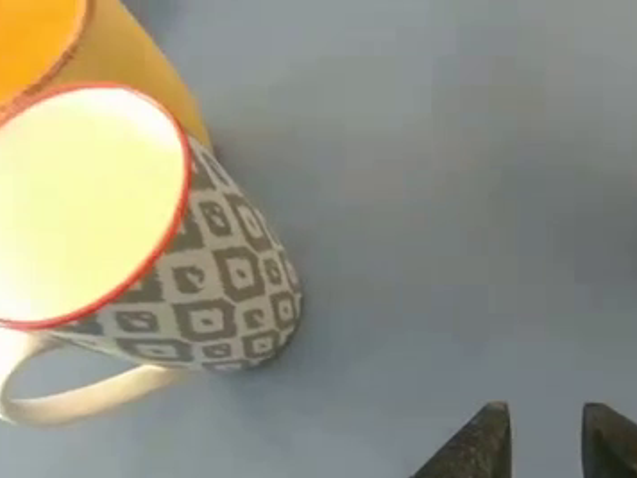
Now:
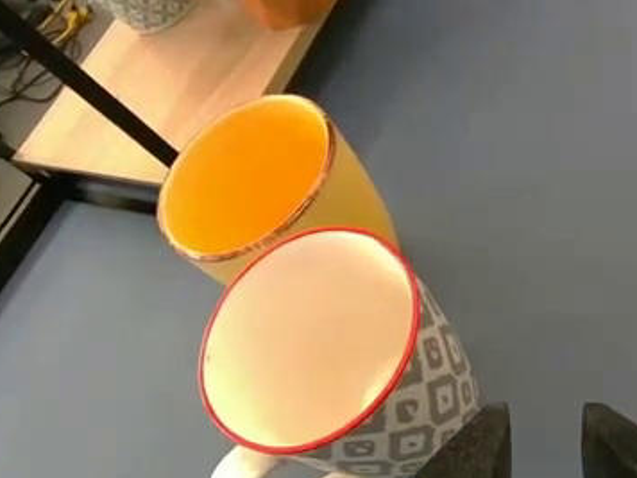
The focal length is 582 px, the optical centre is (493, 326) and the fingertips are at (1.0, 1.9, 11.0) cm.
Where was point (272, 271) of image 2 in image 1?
[18, 136]
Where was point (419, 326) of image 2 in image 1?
[191, 186]
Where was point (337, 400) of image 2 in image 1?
[100, 268]
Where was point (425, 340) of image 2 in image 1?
[202, 203]
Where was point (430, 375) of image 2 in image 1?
[215, 242]
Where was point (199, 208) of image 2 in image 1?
out of view
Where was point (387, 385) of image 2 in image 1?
[156, 248]
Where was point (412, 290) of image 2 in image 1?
[182, 148]
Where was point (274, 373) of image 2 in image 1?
[26, 246]
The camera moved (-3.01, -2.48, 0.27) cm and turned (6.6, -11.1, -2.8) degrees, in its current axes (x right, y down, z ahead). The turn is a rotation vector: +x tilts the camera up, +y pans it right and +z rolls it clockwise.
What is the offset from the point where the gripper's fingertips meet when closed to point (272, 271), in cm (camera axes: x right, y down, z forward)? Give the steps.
Same point in image 1: (18, 136)
Lens distortion: small
Corrected for the turn = (18, 136) rotated by (-6.6, 11.1, 2.8) degrees = (199, 209)
Parallax in x = 199 − 272 = -73 px
Pixels from centre = 199 − 493 = -294 px
Depth = (focal length × move right − pixels from centre × move ahead) ÷ parallax = (582 × (-3.01) − (-294) × 0.27) ÷ (-73) = (-1751.82 − (-79.38)) ÷ (-73) = -1672.44 ÷ (-73) = 22.9 cm
Right of the camera = (x − centre x) × depth ÷ focal length = (272 − 493) × 22.9 ÷ 582 = -8.7 cm
Down from the camera = (y − centre y) × depth ÷ focal length = (271 − 326) × 22.9 ÷ 582 = -2.2 cm
From the fingertips = (right, down, depth) − fingertips = (-8.7, -2.2, 22.9) − (1.0, 1.9, 11.0) = (-9.7, -4.1, 11.9) cm
Is that point where the fingertips would close? no
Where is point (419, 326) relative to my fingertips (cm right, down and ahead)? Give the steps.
Same point in image 1: (191, 186)
Lens distortion: small
Corrected for the turn = (191, 186) rotated by (-6.6, 11.1, 2.8) degrees = (332, 253)
Parallax in x = 332 − 419 = -87 px
Pixels from centre = 332 − 493 = -161 px
Depth = (focal length × move right − pixels from centre × move ahead) ÷ parallax = (582 × (-3.01) − (-161) × 0.27) ÷ (-87) = (-1751.82 − (-43.47)) ÷ (-87) = -1708.35 ÷ (-87) = 19.6 cm
Right of the camera = (x − centre x) × depth ÷ focal length = (419 − 493) × 19.6 ÷ 582 = -2.5 cm
Down from the camera = (y − centre y) × depth ÷ focal length = (326 − 326) × 19.6 ÷ 582 = 0.0 cm
From the fingertips = (right, down, depth) − fingertips = (-2.5, 0.0, 19.6) − (1.0, 1.9, 11.0) = (-3.5, -1.9, 8.6) cm
Is that point where the fingertips would close? no
